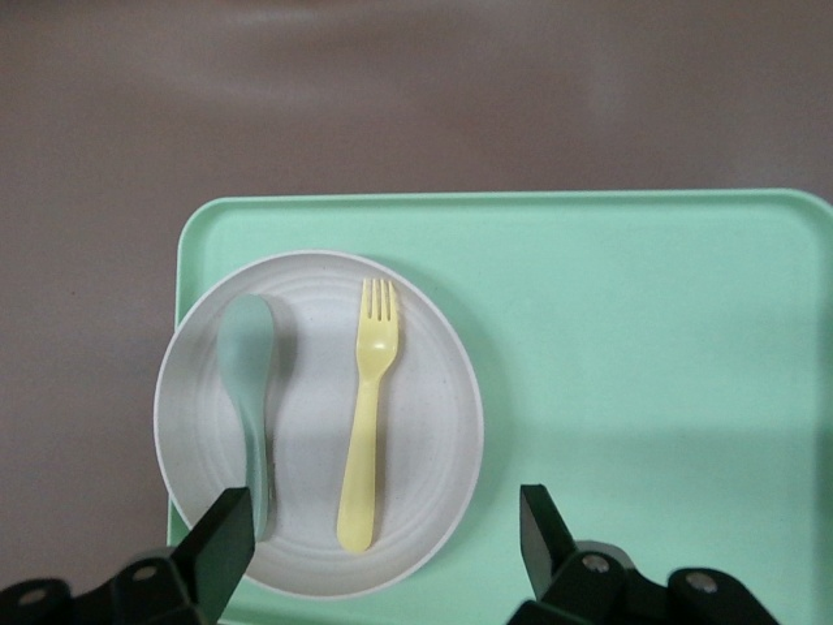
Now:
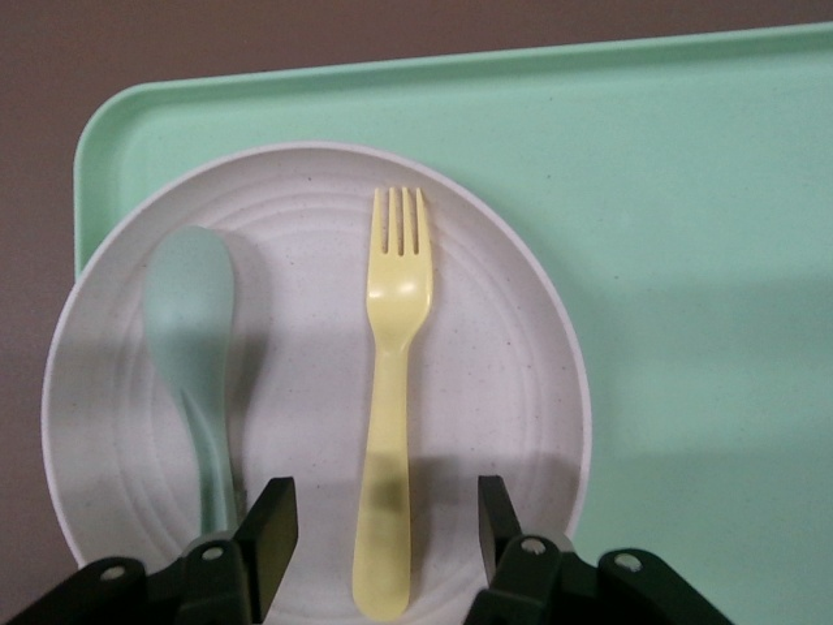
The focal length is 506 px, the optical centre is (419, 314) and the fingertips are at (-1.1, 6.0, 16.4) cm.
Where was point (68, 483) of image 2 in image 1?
[166, 445]
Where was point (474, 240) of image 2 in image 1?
[425, 315]
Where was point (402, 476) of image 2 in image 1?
[371, 461]
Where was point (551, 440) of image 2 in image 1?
[464, 445]
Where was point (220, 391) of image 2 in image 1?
[262, 398]
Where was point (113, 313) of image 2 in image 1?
[198, 344]
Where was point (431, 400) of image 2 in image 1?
[394, 414]
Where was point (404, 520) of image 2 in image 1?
[371, 490]
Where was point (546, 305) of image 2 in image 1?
[462, 363]
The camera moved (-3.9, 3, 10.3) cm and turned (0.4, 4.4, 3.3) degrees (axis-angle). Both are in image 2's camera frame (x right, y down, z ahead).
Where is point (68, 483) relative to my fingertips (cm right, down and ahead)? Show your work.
In image 1: (166, 445)
Lens distortion: small
With the camera's turn undone = (166, 445) rotated by (-0.4, -4.4, -3.3) degrees = (123, 471)
Shift in x = 123 - 68 = 55 px
Pixels from centre = 123 - 419 = -296 px
Depth = (focal length · move right - pixels from centre · move ahead) / shift = (506 · (-3.9) - (-296) · 10.3) / 55 = (-1973.4 - (-3048.8)) / 55 = 1075.4 / 55 = 19.6 cm
Right of the camera ≈ -13.8 cm
Down from the camera ≈ 6.6 cm
Offset = (right, down, depth) - fingertips = (-13.8, 6.6, 19.6) - (-1.1, 6.0, 16.4) = (-12.7, 0.6, 3.2) cm
Between the fingers? no
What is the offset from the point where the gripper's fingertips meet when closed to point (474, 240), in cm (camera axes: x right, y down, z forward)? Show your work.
In image 1: (425, 315)
Lens distortion: small
With the camera's turn undone = (425, 315) rotated by (-0.4, -4.4, -3.3) degrees = (386, 319)
Shift in x = 386 - 474 = -88 px
Pixels from centre = 386 - 419 = -33 px
Depth = (focal length · move right - pixels from centre · move ahead) / shift = (506 · (-3.9) - (-33) · 10.3) / (-88) = (-1973.4 - (-339.9)) / (-88) = -1633.5 / (-88) = 18.6 cm
Right of the camera = (x - centre x) · depth / focal length = (474 - 419) · 18.6 / 506 = 2.0 cm
Down from the camera = (y - centre y) · depth / focal length = (240 - 314) · 18.6 / 506 = -2.7 cm
Offset = (right, down, depth) - fingertips = (2.0, -2.7, 18.6) - (-1.1, 6.0, 16.4) = (3.1, -8.7, 2.2) cm
Between the fingers? no
